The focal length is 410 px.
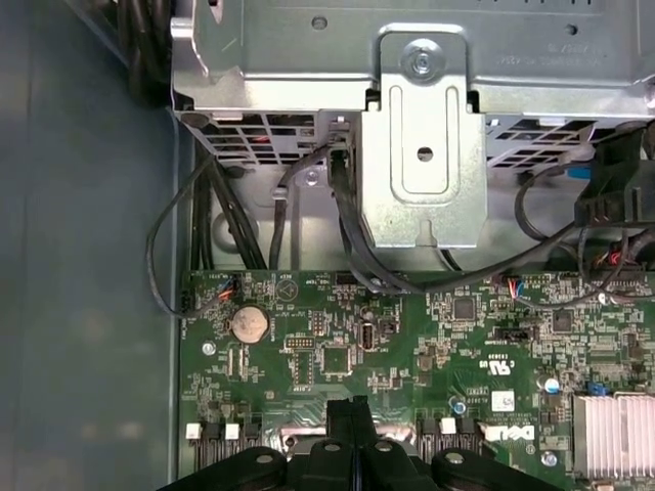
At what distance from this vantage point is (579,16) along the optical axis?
158mm

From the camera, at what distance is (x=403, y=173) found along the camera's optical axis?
0.154 metres

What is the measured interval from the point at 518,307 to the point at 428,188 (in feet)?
0.402

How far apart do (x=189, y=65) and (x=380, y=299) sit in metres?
0.151

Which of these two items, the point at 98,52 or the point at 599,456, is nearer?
the point at 98,52

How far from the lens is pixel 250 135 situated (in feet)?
0.616

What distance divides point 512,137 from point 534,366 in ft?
0.435

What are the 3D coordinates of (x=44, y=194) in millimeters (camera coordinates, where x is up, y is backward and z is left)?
(16, -120, 84)

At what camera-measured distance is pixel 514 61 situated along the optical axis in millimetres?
157

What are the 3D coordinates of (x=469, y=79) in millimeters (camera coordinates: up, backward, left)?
(67, -158, -56)

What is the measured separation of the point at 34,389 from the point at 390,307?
169 mm

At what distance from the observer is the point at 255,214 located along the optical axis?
251 millimetres

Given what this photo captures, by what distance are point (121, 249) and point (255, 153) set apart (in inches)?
3.41

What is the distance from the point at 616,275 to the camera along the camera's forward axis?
0.757 ft

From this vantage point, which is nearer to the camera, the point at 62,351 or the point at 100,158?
the point at 62,351

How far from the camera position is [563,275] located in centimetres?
23.6

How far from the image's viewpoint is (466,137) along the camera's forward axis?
0.509 ft

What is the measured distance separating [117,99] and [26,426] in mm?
121

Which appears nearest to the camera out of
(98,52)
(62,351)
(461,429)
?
(62,351)

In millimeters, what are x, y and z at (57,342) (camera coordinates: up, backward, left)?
(-29, -125, 83)

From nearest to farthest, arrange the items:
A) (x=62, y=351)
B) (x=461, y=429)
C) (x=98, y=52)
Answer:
(x=62, y=351) → (x=98, y=52) → (x=461, y=429)

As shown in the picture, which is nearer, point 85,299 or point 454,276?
point 85,299

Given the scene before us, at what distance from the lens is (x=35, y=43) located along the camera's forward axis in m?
0.116
